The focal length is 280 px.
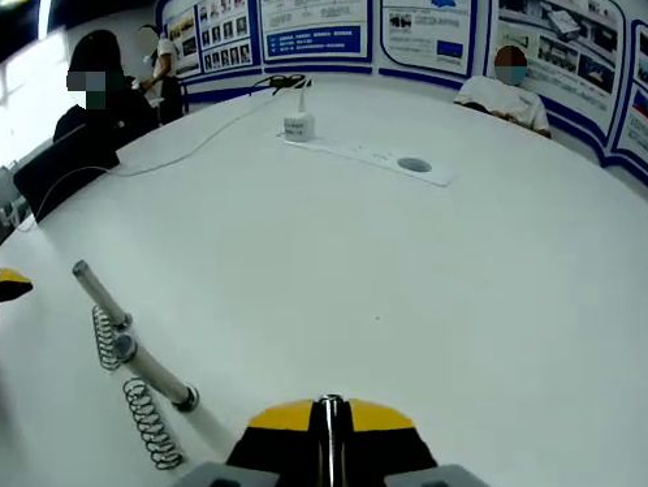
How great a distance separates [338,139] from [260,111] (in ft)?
0.961

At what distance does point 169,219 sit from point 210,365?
17.3cm

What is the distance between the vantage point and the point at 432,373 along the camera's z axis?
0.404ft

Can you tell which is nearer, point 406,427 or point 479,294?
point 406,427

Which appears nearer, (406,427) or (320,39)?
(406,427)

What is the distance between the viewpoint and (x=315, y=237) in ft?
0.689

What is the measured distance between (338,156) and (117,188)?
33.9cm

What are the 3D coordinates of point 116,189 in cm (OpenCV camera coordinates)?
(-32.2, -9.4, 33.2)

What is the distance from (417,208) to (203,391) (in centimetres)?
21.8

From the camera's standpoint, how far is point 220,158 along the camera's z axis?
1.167 ft

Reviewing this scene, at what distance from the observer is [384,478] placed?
4.7cm

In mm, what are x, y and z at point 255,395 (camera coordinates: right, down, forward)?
(-35, 75, 119)

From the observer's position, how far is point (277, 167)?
0.313 m

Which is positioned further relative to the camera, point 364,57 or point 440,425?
point 364,57

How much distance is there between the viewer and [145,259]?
201 millimetres

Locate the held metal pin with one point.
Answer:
[329, 451]

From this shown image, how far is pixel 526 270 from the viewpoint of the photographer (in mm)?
175

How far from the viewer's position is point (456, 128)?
0.466m
